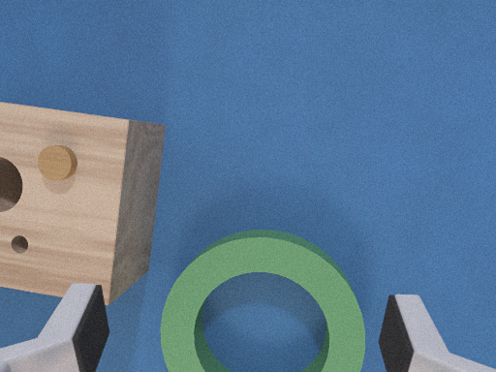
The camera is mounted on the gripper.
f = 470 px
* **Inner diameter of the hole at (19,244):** 0.9 centimetres
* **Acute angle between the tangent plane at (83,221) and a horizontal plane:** 0 deg
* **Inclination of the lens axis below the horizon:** 82 deg
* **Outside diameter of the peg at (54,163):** 1.6 centimetres
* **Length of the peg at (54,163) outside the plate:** 0.6 centimetres
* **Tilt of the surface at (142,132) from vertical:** 0 deg
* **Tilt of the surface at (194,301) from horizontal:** 0 deg
